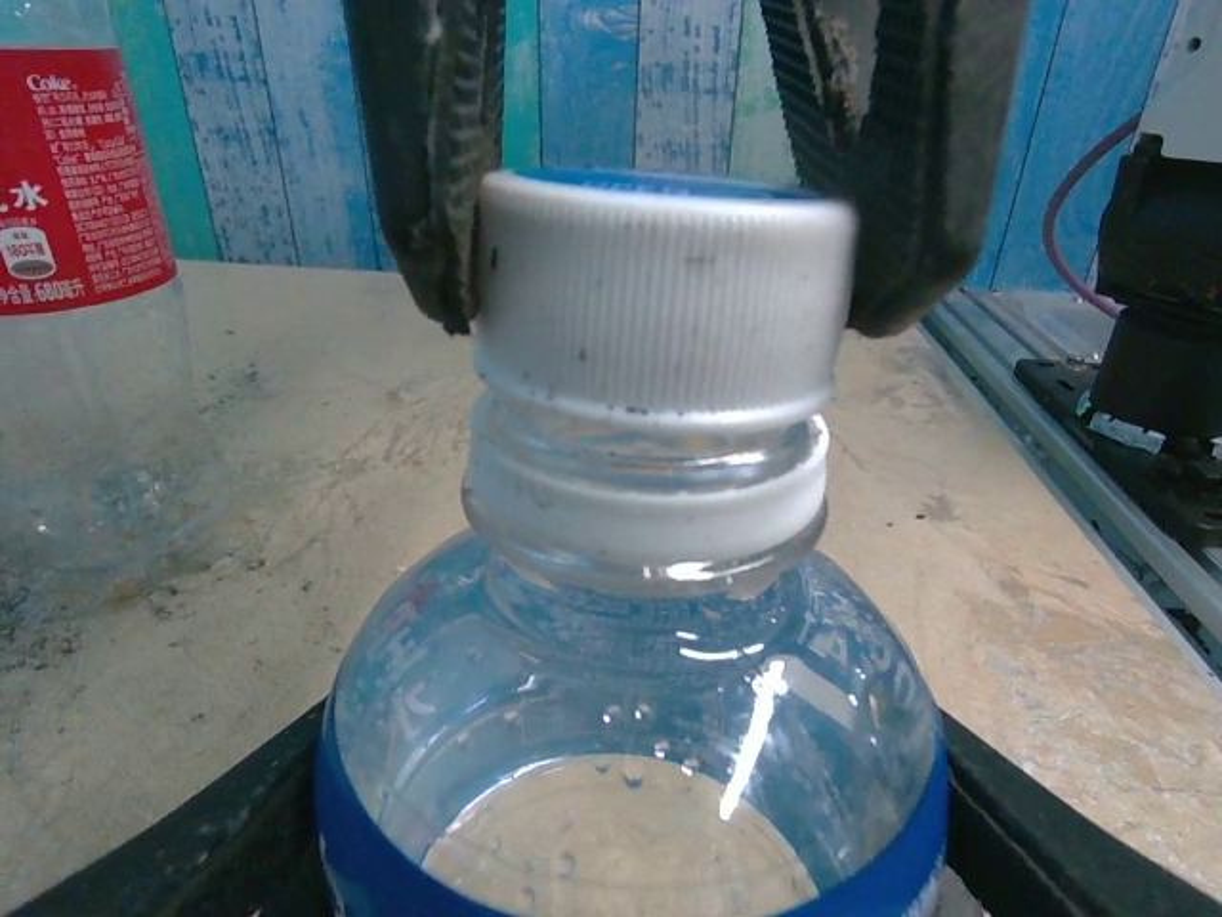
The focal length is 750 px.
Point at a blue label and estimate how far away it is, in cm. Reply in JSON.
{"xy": [375, 879], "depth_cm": 6.4}
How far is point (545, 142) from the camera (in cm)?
64.2
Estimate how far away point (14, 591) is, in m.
0.260
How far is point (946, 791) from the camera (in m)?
0.071
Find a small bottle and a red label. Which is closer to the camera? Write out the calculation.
Small bottle: pixel (625, 705), depth ≈ 7.3 cm
Red label: pixel (83, 224), depth ≈ 20.0 cm
Comparison: 7.3 < 20.0
Answer: small bottle
